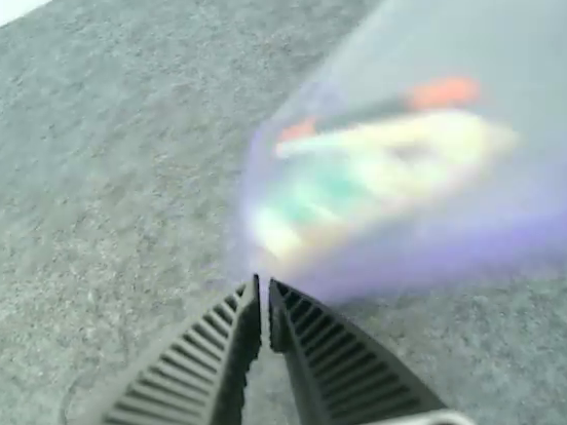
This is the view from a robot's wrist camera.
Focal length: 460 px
The depth of the spot at pixel <57, 38> is 388 mm.
As far as I can tell, the spot at pixel <337, 54> is 340 mm from the camera.
Looking through the camera, the spot at pixel <13, 33> is about 397 mm away.
Of the spot at pixel <400, 342> and the spot at pixel <275, 128>, the one in front from the camera's view is the spot at pixel <400, 342>.
Along the camera's viewing axis, the spot at pixel <540, 68> is 315 mm out.
The depth of the spot at pixel <103, 157> is 323 mm.
The distance of the spot at pixel <400, 342> from the spot at pixel <337, 54> is about 210 mm.
